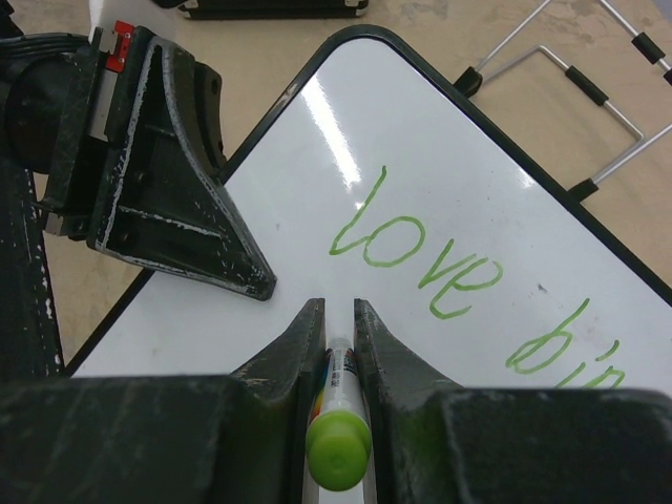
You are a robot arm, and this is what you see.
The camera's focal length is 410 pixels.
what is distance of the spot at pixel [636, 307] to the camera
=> Depth: 21cm.
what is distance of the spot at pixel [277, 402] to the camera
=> Depth: 5cm.
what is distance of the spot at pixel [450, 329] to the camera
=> Depth: 21cm.
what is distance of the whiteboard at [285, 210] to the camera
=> Depth: 22cm.
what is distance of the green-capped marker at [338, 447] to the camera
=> Depth: 7cm.
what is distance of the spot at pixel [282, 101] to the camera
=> Depth: 21cm.
